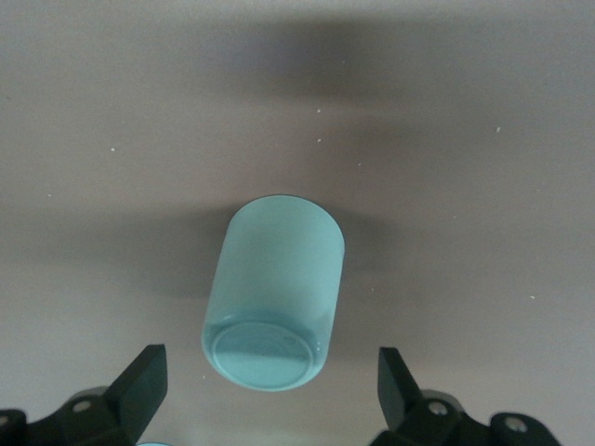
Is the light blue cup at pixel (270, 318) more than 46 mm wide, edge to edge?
Yes
